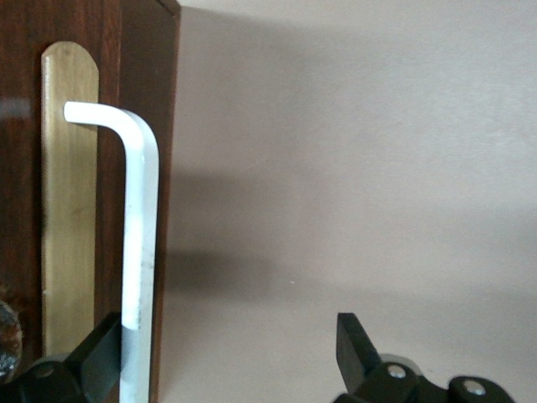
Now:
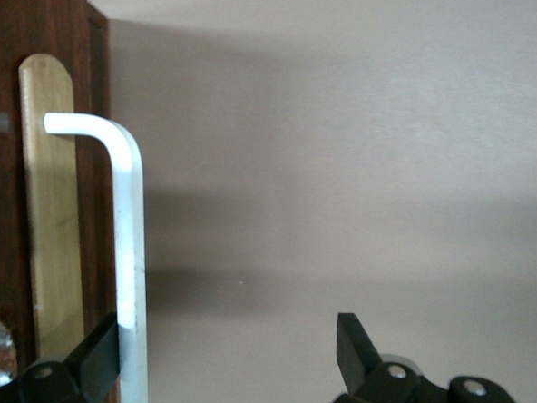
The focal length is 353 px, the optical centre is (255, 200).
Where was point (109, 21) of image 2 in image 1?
[181, 8]
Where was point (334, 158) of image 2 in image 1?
[399, 164]
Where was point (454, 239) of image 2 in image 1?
[522, 259]
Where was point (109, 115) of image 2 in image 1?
[173, 104]
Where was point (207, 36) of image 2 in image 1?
[277, 29]
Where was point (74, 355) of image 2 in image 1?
on the gripper
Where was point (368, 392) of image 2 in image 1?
on the gripper
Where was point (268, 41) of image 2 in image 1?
[341, 37]
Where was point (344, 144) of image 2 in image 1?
[411, 150]
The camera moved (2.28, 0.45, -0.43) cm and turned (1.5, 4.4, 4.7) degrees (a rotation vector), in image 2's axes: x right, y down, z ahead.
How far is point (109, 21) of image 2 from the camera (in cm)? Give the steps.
Same point in image 1: (181, 8)
Lens distortion: small
With the camera's turn undone = (181, 8) rotated by (-1.5, -4.4, -4.7) degrees = (138, 24)
Parallax in x = 138 - 109 = 29 px
Pixels from centre = 138 - 255 = -117 px
Depth = (focal length × move right - pixels from centre × move ahead) / parallax = (353 × 2.28 - (-117) × (-0.43)) / 29 = (804.84 - 50.31) / 29 = 754.53 / 29 = 26.0 cm
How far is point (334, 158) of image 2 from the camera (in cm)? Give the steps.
Same point in image 1: (399, 164)
Lens distortion: small
With the camera's turn undone = (399, 164) rotated by (-1.5, -4.4, -4.7) degrees = (365, 164)
Parallax in x = 365 - 334 = 31 px
Pixels from centre = 365 - 255 = 110 px
Depth = (focal length × move right - pixels from centre × move ahead) / parallax = (353 × 2.28 - 110 × (-0.43)) / 31 = (804.84 - (-47.3)) / 31 = 852.14 / 31 = 27.5 cm
